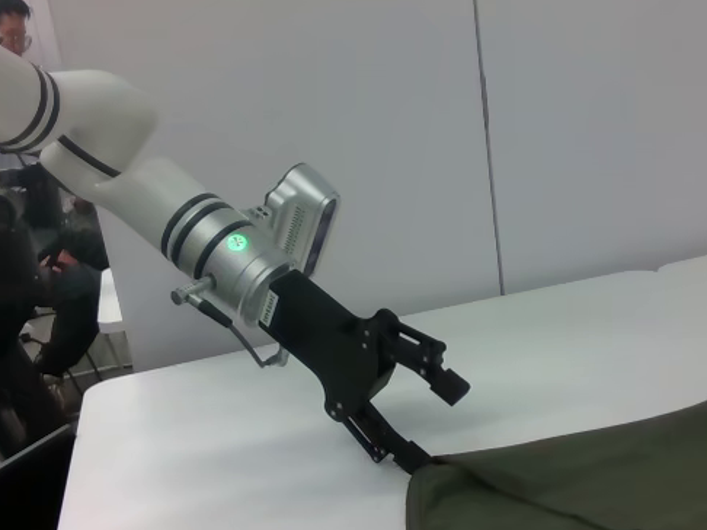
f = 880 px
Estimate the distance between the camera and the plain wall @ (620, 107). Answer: 992 mm from the camera.
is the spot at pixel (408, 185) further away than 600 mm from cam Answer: yes
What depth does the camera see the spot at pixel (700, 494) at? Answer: Close to 534 mm.
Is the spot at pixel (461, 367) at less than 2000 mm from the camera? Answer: yes
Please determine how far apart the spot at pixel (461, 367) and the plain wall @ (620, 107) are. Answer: Just about 386 mm.
